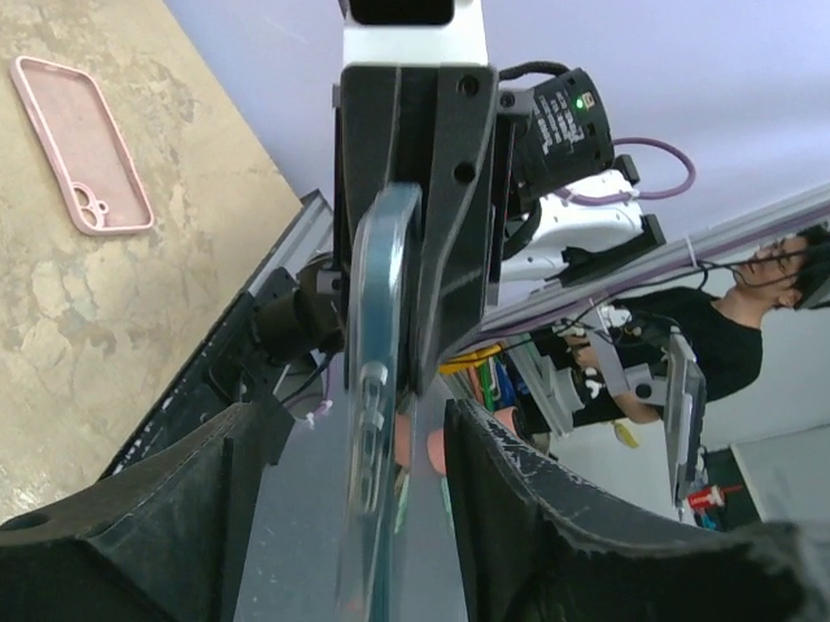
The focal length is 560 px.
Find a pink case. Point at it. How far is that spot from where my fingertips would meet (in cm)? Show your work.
Where the fingertips would meet: at (356, 410), depth ≈ 14.8 cm
Pink case: at (59, 90), depth ≈ 46.4 cm
Forward = object depth - fingertip depth = 46.4 - 14.8 = 31.6 cm
Right of the fingertips ≈ -26.7 cm
Down from the fingertips ≈ -21.5 cm
Distance = sqrt(forward^2 + right^2 + down^2) = sqrt(31.6^2 + (-26.7)^2 + (-21.5)^2) = 46.6 cm
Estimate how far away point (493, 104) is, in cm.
19.5
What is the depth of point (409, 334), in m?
0.163
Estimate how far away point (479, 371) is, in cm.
105.4
